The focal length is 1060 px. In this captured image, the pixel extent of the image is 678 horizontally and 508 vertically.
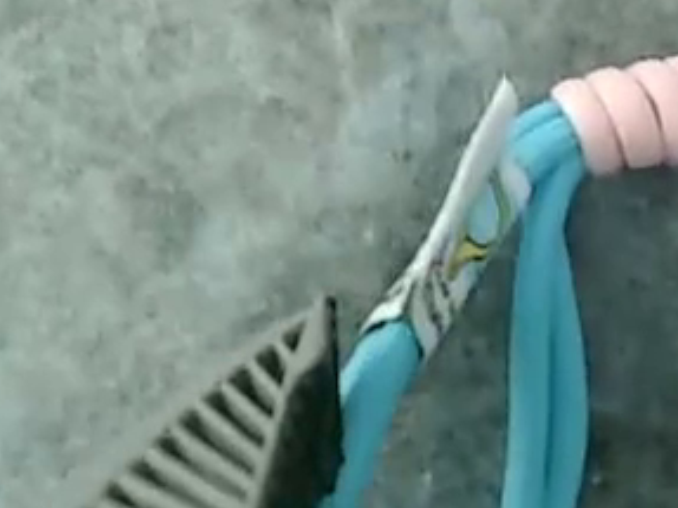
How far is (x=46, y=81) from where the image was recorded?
155mm

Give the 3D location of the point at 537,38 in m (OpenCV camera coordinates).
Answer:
(0.027, -0.030, 0.145)

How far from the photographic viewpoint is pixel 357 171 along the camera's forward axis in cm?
14.6

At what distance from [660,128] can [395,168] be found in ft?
0.118

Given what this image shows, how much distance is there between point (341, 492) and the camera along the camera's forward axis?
0.121 metres

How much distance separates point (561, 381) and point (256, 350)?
41 millimetres

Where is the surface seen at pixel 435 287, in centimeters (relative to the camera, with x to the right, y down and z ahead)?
(1.2, 0.4, 12.9)

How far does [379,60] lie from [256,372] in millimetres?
55

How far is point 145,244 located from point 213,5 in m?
0.035

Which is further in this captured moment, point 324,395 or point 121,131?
point 121,131

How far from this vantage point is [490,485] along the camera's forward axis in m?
0.137

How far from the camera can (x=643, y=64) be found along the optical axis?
0.134 meters

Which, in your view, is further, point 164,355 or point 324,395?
point 164,355

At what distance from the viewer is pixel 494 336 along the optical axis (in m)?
0.139

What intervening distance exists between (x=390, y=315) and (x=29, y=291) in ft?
0.174

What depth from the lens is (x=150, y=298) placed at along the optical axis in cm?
14.8

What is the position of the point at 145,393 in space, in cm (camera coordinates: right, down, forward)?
(-2.5, 1.8, 14.6)

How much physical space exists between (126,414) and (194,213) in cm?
2.8

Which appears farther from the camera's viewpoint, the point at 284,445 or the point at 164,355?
the point at 164,355

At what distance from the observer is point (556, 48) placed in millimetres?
144

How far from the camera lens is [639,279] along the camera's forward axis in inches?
5.42
